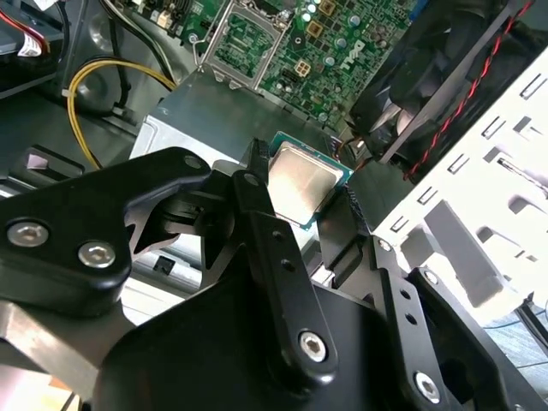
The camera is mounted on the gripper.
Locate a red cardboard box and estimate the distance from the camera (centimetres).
Not in this picture.
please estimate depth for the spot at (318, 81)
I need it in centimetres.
30.1 centimeters.
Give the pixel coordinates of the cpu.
(304, 181)
